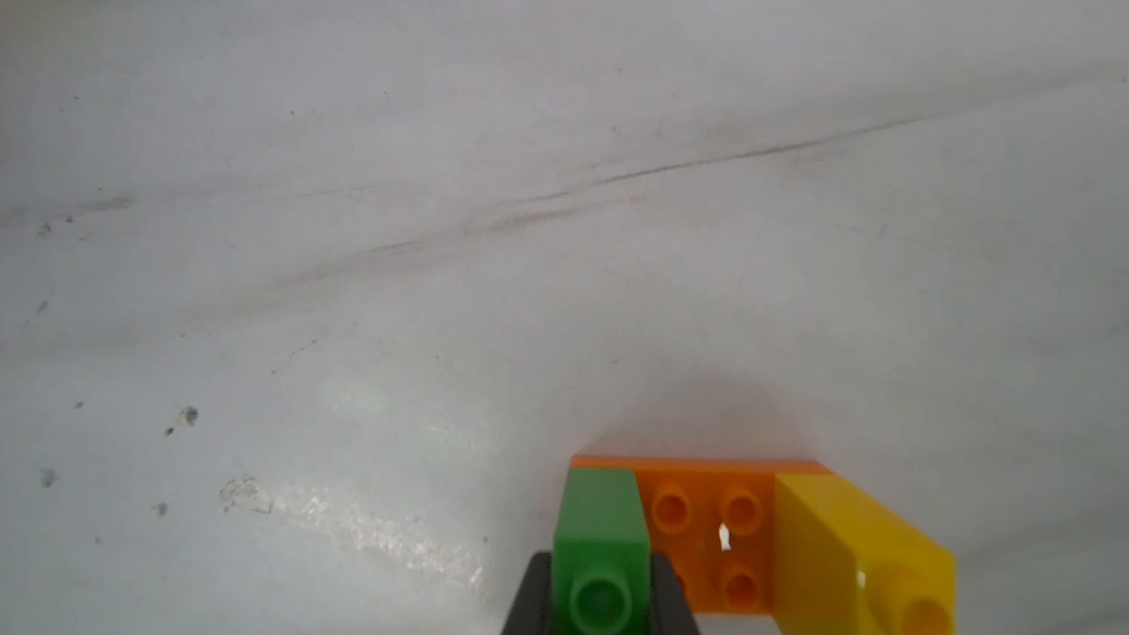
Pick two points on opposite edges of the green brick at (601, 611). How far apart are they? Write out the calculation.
Real span ≈ 1.4 cm
Edge pixels: (552, 610), (648, 612)
Span in the image = √((648 − 552)² + (612 − 610)²) = 96 px
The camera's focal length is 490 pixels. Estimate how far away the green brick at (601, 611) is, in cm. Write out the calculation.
Distance = focal length × real span ÷ span in the image = 490 × 1.4 ÷ 96 = 7.1 cm
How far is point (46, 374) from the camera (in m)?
0.119
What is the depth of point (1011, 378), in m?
0.123
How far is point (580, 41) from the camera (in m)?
0.123
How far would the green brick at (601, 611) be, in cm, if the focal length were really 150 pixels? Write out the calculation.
Distance = focal length × real span ÷ span in the image = 150 × 1.4 ÷ 96 = 2.2 cm
